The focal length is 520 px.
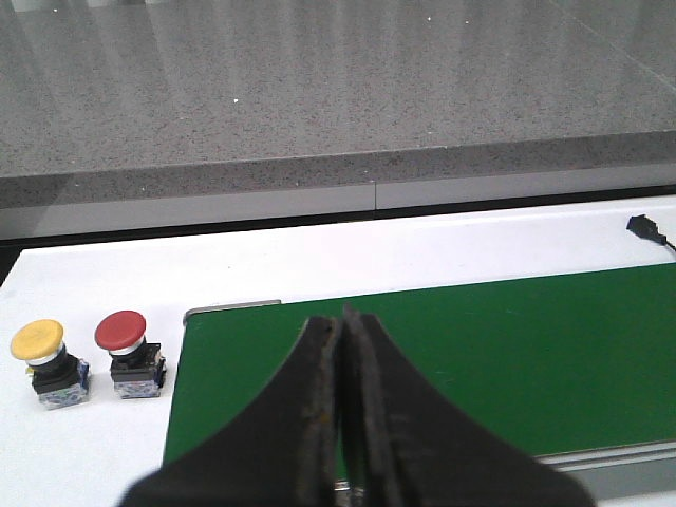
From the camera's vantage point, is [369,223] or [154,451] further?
[369,223]

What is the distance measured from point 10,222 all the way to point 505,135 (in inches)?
22.26

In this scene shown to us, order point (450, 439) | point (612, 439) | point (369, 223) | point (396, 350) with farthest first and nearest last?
point (369, 223) > point (612, 439) > point (396, 350) > point (450, 439)

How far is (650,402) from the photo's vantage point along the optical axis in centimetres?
34.1

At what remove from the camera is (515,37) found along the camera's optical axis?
0.80 m

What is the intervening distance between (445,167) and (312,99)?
0.659 ft

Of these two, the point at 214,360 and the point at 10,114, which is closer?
the point at 214,360

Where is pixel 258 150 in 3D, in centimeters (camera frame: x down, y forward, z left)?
(-8.8, 57.2, 8.9)

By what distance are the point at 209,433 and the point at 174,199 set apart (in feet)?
1.03

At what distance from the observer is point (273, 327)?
410 mm

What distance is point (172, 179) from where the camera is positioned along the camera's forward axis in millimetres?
566

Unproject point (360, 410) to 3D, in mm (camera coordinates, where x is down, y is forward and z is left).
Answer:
(27, 77, -3)

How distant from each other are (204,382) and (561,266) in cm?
37.9

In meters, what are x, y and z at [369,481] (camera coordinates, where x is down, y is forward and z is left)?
(0.030, 0.062, -0.004)

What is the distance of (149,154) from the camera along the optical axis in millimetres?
574

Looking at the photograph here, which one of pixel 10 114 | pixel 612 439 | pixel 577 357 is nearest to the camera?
pixel 612 439

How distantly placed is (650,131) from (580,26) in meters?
0.34

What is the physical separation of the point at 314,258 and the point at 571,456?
325 millimetres

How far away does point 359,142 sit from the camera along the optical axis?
22.73 inches

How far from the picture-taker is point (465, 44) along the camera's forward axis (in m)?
0.79

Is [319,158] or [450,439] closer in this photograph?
[450,439]

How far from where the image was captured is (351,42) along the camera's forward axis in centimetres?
81.9

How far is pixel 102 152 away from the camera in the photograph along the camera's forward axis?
1.909 feet
